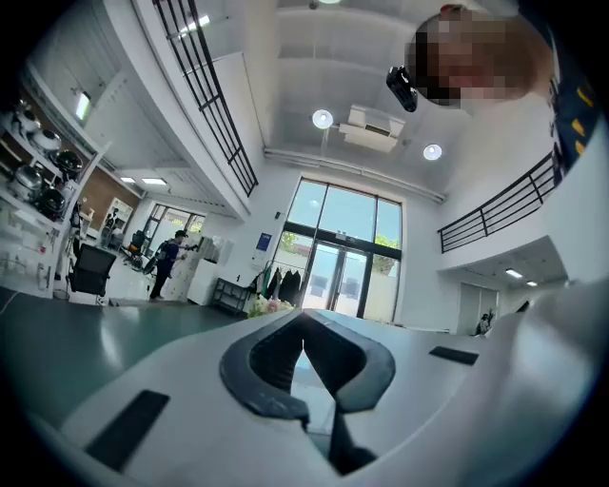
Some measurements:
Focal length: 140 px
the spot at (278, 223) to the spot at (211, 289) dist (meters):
2.36
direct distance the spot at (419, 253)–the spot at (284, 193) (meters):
4.37
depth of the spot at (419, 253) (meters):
3.54
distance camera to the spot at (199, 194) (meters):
3.48
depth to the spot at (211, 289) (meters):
2.95
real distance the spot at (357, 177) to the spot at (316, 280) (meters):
3.48
